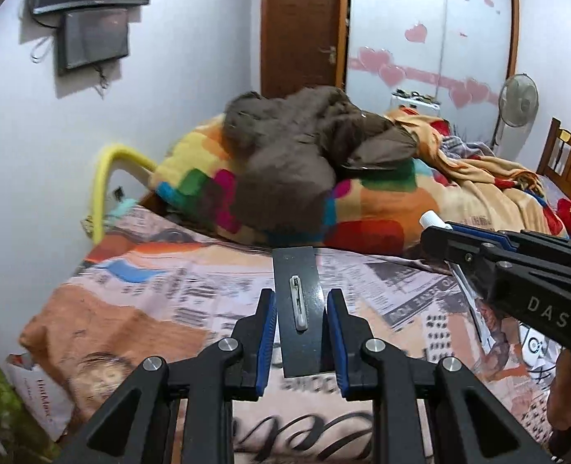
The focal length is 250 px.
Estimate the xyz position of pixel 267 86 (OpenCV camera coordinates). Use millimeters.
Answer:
(-223, -1634, 2514)

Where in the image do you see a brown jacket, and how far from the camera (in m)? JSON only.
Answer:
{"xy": [302, 149], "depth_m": 0.455}

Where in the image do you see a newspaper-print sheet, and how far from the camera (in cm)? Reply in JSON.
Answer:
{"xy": [178, 298], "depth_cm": 40.3}

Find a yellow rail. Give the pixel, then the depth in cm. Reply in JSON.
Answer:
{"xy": [104, 182], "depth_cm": 96.8}

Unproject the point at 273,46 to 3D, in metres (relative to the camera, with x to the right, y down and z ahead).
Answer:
(-0.167, -2.001, 2.201)

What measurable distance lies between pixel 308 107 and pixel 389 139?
207 millimetres

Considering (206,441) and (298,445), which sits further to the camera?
(298,445)

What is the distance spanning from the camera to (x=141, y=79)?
106.5 cm

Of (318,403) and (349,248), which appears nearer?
(318,403)

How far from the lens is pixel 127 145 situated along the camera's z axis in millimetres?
1130

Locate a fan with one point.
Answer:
(519,102)

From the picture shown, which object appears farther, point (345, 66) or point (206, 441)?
point (345, 66)

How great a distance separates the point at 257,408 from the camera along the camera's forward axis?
26.3 cm

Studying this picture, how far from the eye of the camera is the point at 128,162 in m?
1.153

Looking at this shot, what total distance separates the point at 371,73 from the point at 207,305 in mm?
2036

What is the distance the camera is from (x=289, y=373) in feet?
0.329

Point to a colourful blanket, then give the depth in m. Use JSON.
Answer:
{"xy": [385, 211], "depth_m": 0.512}

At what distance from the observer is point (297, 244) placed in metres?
0.566

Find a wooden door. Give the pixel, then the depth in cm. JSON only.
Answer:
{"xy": [302, 29], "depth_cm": 202.1}

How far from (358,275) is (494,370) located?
348 mm

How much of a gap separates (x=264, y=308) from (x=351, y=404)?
0.261 metres

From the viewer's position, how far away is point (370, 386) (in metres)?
0.061

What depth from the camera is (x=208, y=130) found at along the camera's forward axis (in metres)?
0.756
